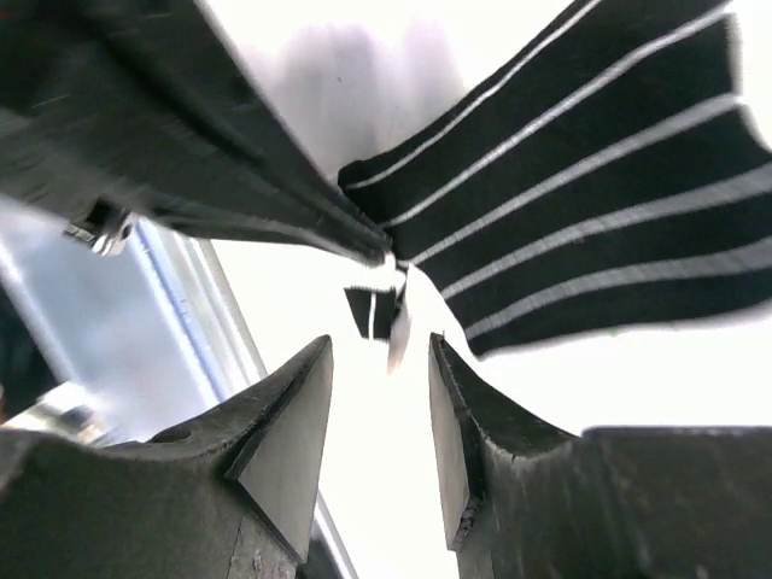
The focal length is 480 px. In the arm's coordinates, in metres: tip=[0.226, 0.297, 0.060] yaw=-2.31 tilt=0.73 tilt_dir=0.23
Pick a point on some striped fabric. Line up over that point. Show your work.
Striped fabric: pixel (588, 193)
Spot straight below the gripper: (455, 289)
Error right in the image: about 0.043 m
Error up in the image: about 0.046 m
Image right, in the arm's axes = (cos(yaw), sin(yaw)) = (cos(-2.31), sin(-2.31)) = (-0.674, -0.739)
Image up, in the arm's axes = (-sin(yaw), cos(yaw)) = (0.739, -0.674)
Move = error right * image right + error up * image up = 0.043 * (-0.674, -0.739) + 0.046 * (0.739, -0.674) = (0.005, -0.063) m
Target = tip + move = (0.226, 0.297) + (0.005, -0.063) = (0.231, 0.234) m
Distance to move = sqrt(0.005^2 + (-0.063)^2) = 0.063 m
Lined up to begin with (within 0.02 m)? 0.063 >= 0.02, so no
